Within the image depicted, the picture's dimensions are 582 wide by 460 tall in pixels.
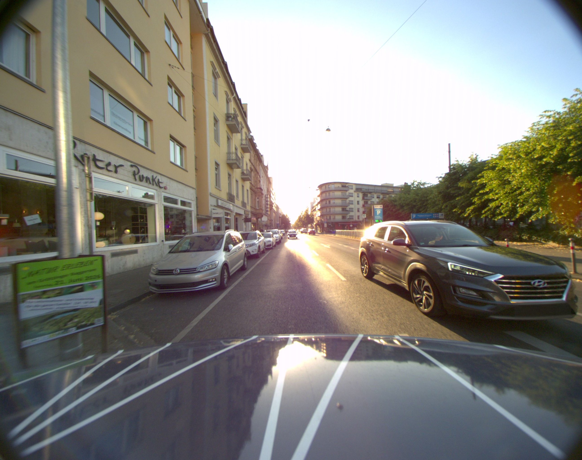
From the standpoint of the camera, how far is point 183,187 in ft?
39.9

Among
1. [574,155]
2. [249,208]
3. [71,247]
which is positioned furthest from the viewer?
[249,208]

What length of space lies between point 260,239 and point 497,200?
62.8 ft

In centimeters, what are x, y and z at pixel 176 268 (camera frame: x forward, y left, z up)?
(489, 277, -88)

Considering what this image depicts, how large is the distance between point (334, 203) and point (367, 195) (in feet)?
55.4

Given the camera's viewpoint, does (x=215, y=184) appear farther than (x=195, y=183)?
Yes

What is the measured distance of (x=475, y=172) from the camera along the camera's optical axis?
18.2 m

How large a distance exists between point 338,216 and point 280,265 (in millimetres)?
66788

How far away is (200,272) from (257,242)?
7.40 meters

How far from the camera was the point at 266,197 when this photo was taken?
160ft

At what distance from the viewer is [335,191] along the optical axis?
242ft

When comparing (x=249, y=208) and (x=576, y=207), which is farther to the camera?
(x=249, y=208)

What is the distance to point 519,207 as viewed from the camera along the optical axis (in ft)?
44.3

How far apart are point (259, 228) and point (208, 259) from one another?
33.5 m

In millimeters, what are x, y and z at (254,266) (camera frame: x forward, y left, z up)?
(9986, 1826, -1645)

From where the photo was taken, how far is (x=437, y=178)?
916 inches

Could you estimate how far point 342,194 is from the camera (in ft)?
246

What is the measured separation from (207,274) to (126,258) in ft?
16.9

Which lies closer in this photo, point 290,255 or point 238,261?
point 238,261

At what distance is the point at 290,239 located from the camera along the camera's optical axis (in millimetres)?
33198

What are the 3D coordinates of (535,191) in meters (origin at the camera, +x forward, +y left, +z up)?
(12.01, -14.30, 2.43)

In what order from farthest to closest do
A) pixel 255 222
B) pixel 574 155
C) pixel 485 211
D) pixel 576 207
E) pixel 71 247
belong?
pixel 255 222
pixel 485 211
pixel 576 207
pixel 574 155
pixel 71 247

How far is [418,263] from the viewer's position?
3.70m
